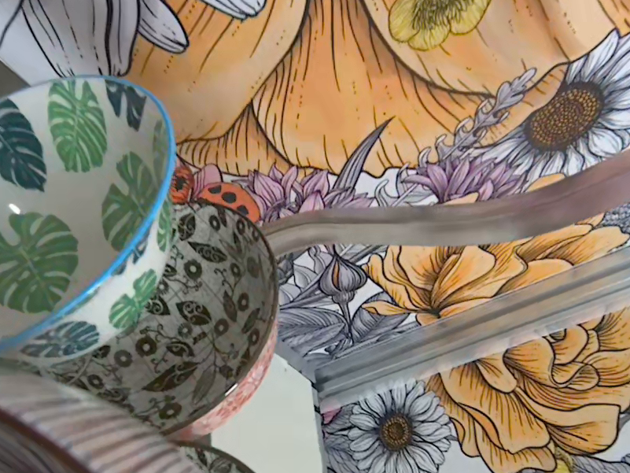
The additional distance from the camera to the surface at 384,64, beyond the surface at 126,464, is 307 mm.
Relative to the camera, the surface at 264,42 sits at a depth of 344 mm.
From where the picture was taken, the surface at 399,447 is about 579 mm away.
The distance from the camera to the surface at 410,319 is 599 mm.
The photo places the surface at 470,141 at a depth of 426 mm.
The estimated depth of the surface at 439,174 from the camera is 446 mm.
